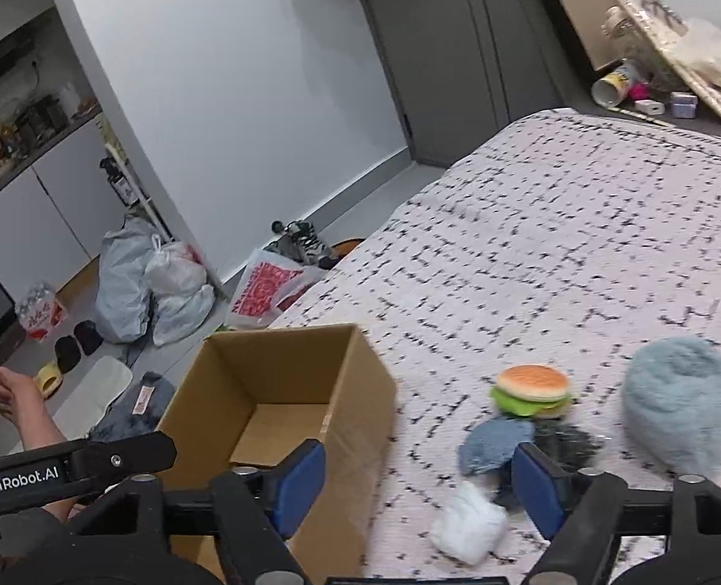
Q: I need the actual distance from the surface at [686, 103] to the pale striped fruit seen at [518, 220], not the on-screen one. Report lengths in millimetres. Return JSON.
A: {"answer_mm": null}
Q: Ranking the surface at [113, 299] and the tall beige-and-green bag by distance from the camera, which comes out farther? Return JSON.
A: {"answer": null}
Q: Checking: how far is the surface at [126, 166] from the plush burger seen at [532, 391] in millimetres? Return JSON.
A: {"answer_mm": 1499}
